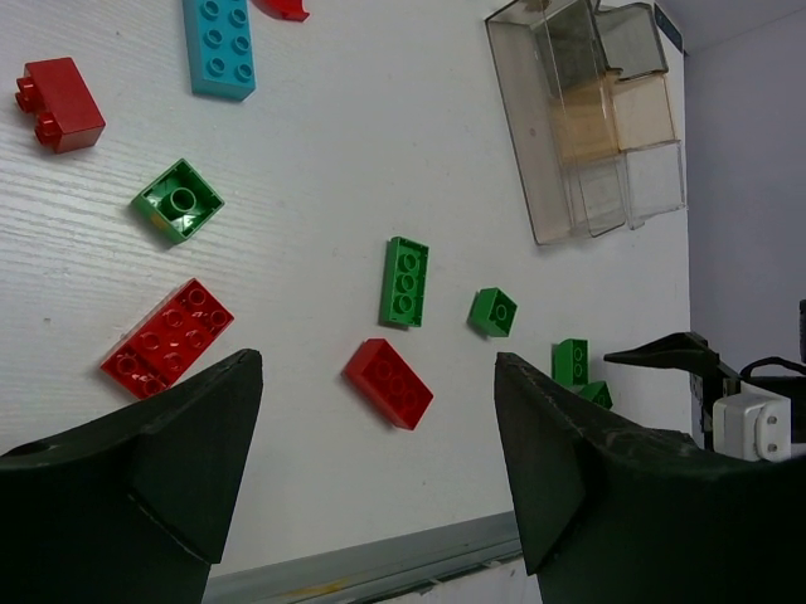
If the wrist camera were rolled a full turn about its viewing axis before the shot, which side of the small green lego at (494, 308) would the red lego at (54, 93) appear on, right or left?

left

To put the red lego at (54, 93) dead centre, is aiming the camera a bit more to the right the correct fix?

no

